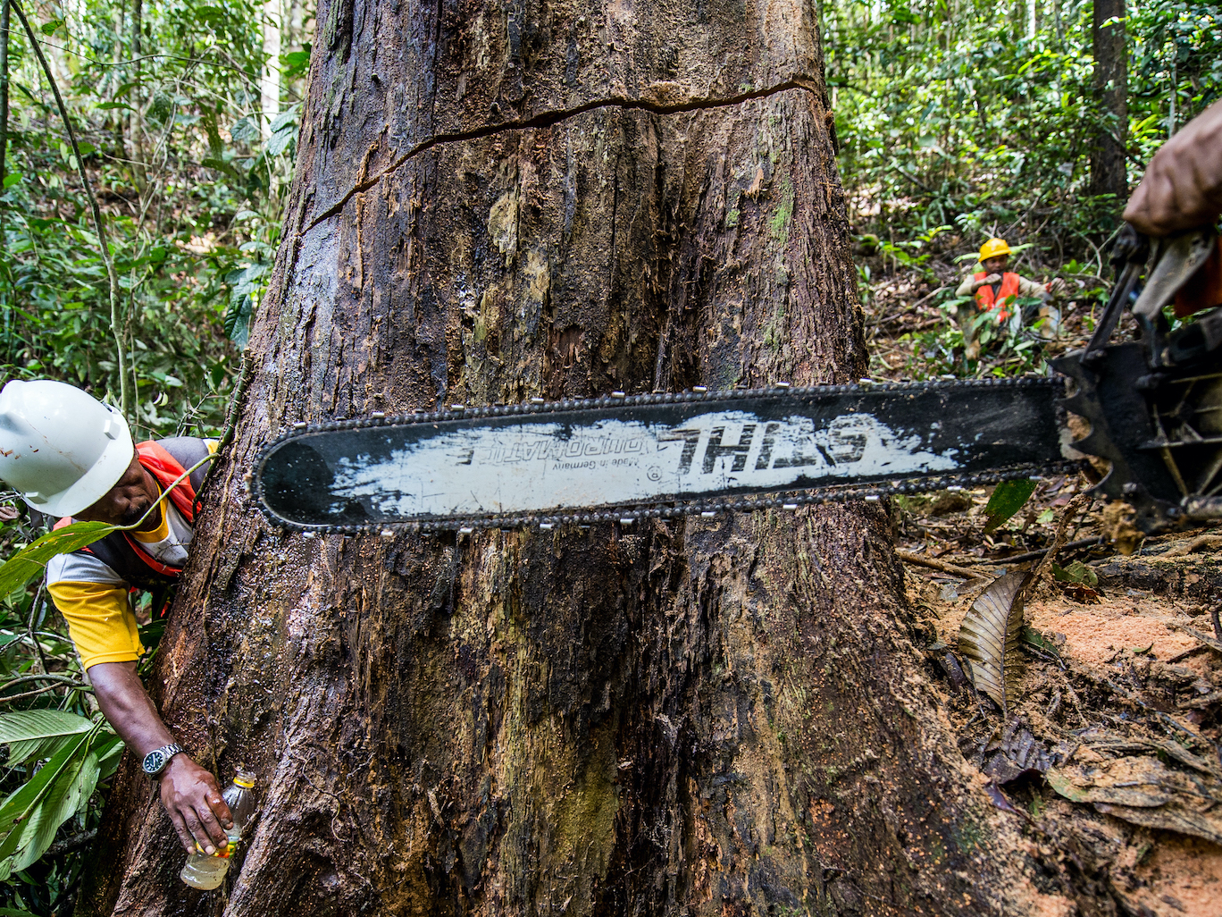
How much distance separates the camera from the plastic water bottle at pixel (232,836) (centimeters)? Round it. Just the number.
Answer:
116
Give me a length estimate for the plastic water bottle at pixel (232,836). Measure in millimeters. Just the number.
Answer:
157
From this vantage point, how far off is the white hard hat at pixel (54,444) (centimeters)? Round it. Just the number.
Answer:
131
